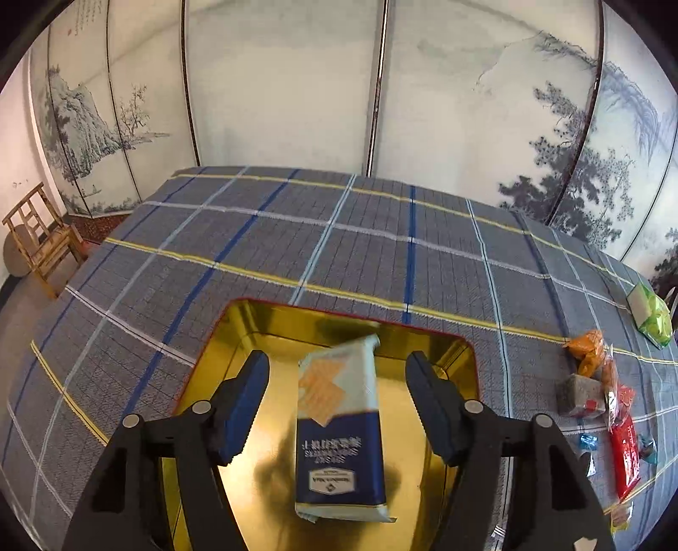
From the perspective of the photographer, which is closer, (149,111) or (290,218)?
(290,218)

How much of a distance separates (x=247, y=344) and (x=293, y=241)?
0.144 meters

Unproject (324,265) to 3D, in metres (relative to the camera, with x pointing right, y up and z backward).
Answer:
(-0.014, 0.025, -0.279)

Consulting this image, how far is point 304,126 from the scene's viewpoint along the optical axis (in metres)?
0.523

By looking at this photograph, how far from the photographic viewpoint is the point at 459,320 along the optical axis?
238mm

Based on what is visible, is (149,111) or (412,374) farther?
(149,111)

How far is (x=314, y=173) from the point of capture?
44.2 cm

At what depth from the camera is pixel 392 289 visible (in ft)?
0.855

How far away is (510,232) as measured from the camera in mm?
360

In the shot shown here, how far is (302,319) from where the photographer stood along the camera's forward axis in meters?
0.184

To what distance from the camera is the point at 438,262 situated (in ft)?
0.961

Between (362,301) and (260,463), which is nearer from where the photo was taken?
(260,463)

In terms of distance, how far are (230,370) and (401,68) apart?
58.9cm

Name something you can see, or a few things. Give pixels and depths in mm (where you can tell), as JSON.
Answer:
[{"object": "gold-lined toffee tin", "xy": [271, 335], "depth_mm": 211}, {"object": "blue biscuit packet", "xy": [341, 441]}]

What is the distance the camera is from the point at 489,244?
33.0cm

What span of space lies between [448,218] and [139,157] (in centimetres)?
106.2

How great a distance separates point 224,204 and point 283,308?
268 millimetres

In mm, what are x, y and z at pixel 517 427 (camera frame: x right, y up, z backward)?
(62, -48, -65)
